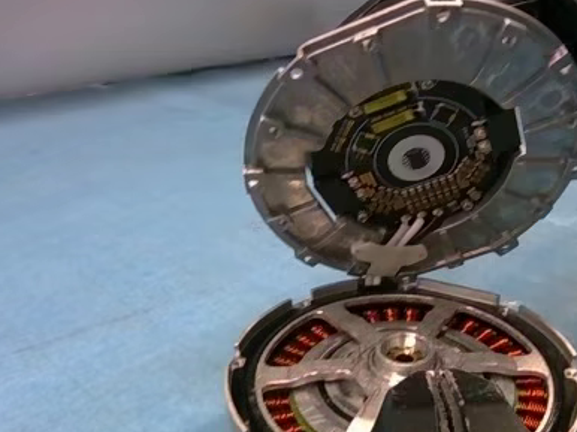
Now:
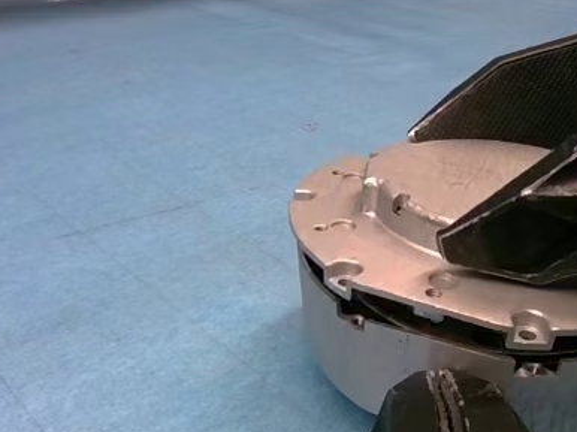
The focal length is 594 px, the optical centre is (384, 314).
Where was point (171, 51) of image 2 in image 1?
[127, 148]
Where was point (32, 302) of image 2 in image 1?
out of view
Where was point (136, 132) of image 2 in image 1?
[91, 236]
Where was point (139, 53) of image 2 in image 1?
[97, 150]
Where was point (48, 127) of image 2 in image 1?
[6, 235]
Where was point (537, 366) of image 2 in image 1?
out of view
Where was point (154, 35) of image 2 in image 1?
[112, 130]
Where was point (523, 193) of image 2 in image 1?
moved
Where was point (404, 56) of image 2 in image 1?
hidden
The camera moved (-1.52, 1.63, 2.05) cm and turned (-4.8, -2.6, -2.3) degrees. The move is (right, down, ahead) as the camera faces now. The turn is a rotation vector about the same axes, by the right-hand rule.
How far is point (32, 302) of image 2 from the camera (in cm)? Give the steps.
In image 1: out of view, so can't triangulate
Depth ≈ 16.3 cm
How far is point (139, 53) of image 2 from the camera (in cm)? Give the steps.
In image 1: (97, 150)
Lens distortion: too large to triangulate
Depth ≈ 37.6 cm
